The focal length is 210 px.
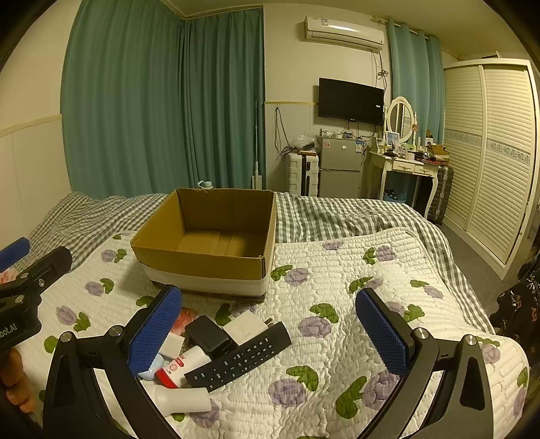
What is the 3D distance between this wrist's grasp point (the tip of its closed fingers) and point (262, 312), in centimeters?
21.3

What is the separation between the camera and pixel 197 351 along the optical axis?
229 millimetres

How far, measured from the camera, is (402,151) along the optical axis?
1717 millimetres

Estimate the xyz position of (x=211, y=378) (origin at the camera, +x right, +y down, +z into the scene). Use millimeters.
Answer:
(-71, 184, 198)

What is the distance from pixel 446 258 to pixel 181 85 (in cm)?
260.2

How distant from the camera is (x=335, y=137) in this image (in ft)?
5.779

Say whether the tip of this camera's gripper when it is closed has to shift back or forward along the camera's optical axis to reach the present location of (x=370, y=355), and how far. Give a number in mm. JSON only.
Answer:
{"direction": "forward", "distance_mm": 51}

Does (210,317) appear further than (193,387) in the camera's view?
Yes

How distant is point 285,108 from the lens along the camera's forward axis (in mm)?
1940

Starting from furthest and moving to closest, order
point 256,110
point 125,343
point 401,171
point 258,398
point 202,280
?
point 256,110
point 401,171
point 202,280
point 258,398
point 125,343

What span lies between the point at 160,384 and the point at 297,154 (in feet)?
6.034

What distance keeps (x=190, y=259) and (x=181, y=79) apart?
2420 millimetres

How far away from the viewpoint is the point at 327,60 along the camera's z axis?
1.633 metres

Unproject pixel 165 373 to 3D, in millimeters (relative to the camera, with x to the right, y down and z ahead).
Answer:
(-131, 185, 189)

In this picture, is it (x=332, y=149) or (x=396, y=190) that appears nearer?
(x=332, y=149)

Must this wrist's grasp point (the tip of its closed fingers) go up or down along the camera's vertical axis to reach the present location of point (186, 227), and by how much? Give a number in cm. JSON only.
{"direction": "up", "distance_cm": 3.6}

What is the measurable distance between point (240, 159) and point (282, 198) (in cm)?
183.1

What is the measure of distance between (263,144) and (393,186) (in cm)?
154.5

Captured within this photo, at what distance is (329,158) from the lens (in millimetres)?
1770

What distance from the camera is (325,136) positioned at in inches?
69.55

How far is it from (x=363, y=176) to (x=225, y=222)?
6.663ft

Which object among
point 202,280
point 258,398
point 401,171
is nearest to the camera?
point 258,398

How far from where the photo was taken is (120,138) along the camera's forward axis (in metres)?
1.105

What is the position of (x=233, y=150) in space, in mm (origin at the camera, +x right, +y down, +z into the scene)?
(-403, -846, 2191)

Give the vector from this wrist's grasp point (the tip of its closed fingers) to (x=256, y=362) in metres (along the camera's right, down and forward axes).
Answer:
(-0.018, 0.140, 0.102)

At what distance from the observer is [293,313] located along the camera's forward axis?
0.306m
